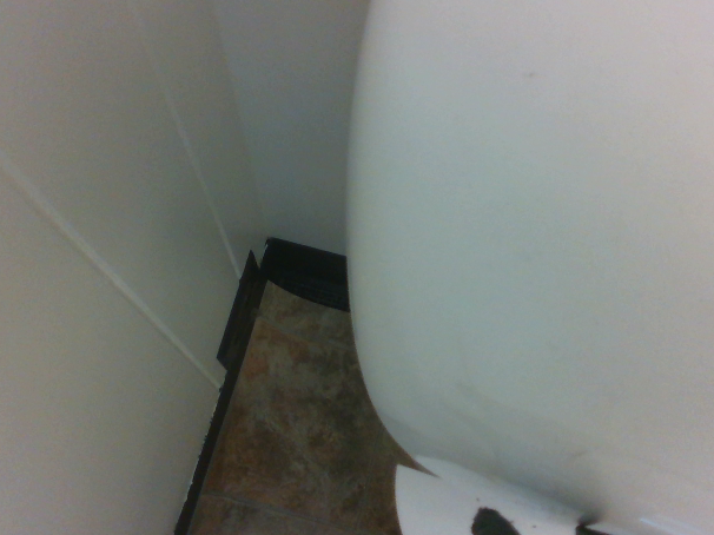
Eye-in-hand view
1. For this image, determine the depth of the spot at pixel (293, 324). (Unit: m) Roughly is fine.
0.96 m
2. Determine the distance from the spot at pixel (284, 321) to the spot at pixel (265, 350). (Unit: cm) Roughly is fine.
5 cm
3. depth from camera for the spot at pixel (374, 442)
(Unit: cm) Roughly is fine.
92 cm
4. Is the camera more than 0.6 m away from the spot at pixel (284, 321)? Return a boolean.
true
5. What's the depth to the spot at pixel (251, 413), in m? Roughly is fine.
0.92 m
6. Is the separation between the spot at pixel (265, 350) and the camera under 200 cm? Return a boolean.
true
